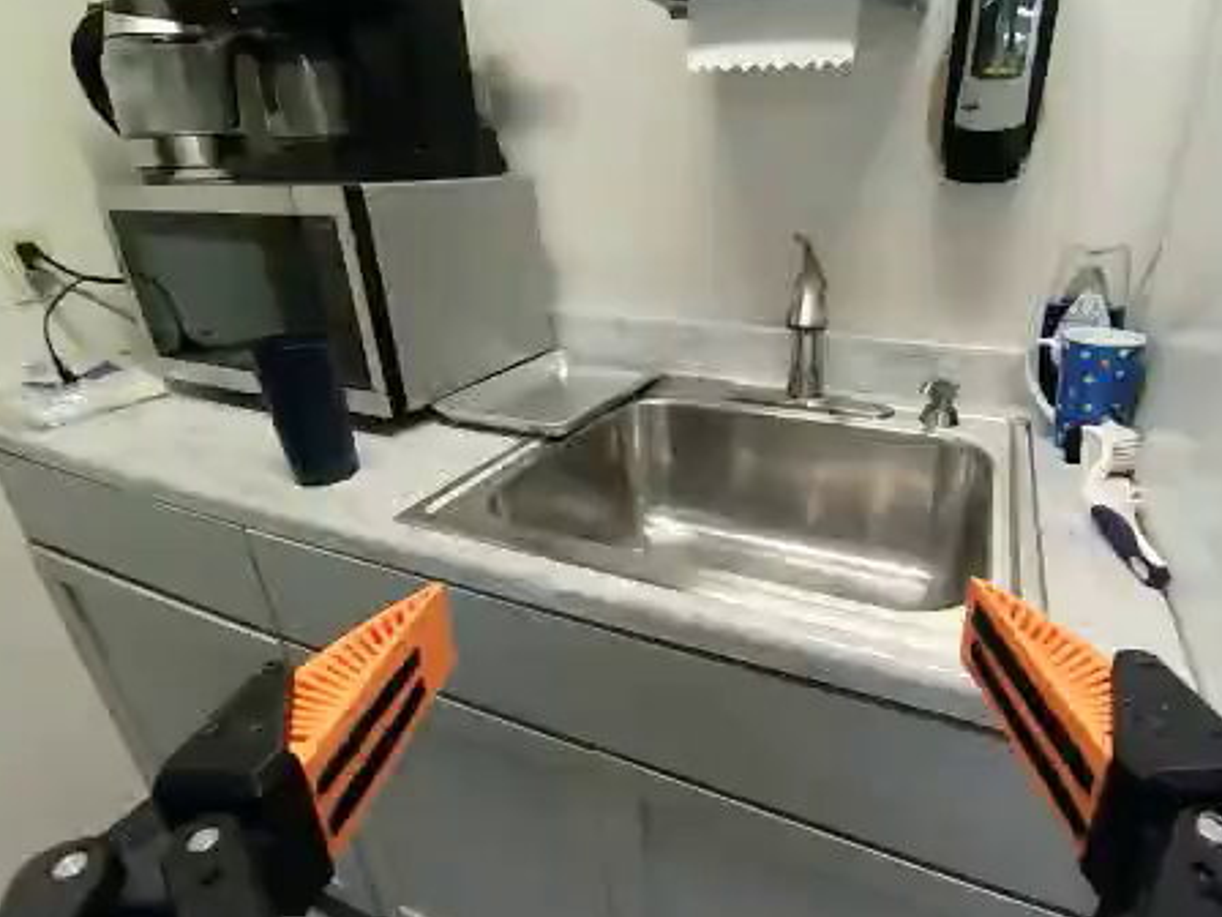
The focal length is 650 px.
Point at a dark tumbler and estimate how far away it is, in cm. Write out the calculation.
Pixel: (298, 372)
Endpoints: (286, 338), (330, 484)
Size in pixels = sqrt((330 - 286)^2 + (484 - 338)^2) = 152 px
Physical size ≈ 16.5 cm
Distance = focal length * physical size / size in pixels = 650 * 16.5 / 152 = 70.6 cm
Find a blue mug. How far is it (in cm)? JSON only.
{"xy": [1097, 356], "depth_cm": 72.3}
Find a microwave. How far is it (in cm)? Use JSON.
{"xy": [424, 282], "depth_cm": 86.7}
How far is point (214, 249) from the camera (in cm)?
84.7
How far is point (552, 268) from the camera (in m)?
1.121
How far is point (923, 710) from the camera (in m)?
0.477
